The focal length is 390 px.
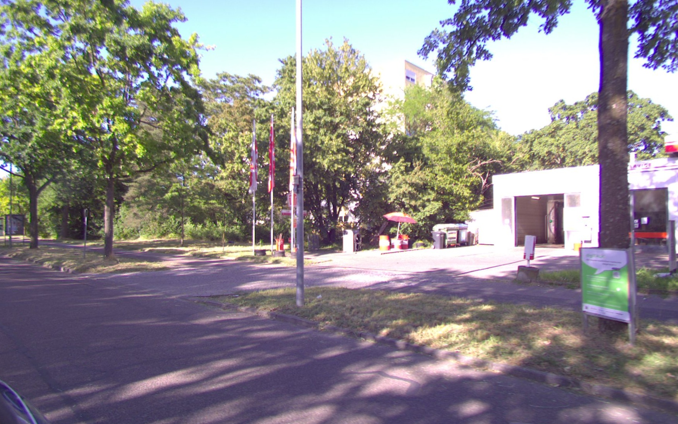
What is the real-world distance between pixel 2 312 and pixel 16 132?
20354 millimetres

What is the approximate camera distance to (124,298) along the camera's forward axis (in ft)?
33.1

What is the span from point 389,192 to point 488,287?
1558cm

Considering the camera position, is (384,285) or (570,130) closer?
(384,285)

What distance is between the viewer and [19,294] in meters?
10.3

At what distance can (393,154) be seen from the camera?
1097 inches

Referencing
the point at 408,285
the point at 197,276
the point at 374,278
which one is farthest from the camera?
the point at 197,276

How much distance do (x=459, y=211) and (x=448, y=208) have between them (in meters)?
3.51

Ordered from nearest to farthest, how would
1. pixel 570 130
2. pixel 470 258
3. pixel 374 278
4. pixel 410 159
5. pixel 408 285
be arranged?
pixel 408 285, pixel 374 278, pixel 470 258, pixel 410 159, pixel 570 130

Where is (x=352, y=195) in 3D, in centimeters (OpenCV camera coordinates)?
(86, -97, 2401)

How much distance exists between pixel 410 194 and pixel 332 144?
634 cm

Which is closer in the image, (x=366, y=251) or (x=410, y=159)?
(x=366, y=251)

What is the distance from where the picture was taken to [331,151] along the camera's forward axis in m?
21.4

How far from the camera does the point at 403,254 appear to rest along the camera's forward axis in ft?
69.7

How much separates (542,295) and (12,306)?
38.2 ft

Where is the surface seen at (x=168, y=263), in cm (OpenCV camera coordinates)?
(-856, 253, 1935)

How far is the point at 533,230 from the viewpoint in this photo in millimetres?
27688

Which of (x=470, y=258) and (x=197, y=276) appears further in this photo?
(x=470, y=258)

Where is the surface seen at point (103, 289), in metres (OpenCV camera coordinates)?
(-7.39, 2.35, 12.02)

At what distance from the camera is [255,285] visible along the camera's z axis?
454 inches

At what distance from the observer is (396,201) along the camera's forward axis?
24.6 meters

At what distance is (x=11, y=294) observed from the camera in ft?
33.3

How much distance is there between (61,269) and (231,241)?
2333 centimetres
